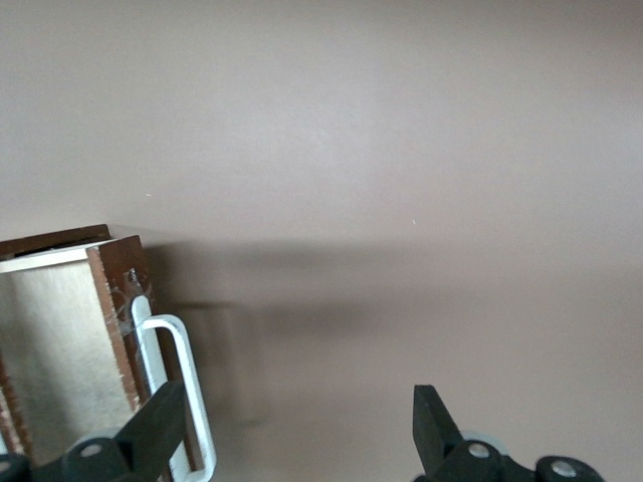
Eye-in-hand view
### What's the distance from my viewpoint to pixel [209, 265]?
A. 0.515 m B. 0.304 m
A.

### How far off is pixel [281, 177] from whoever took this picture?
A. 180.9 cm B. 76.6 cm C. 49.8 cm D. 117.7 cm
C.

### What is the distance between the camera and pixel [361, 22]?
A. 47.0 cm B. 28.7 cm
A.

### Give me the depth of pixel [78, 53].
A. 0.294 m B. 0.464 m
B.

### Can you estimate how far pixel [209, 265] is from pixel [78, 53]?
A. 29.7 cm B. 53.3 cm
A.

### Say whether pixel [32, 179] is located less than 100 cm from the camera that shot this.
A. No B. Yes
B.

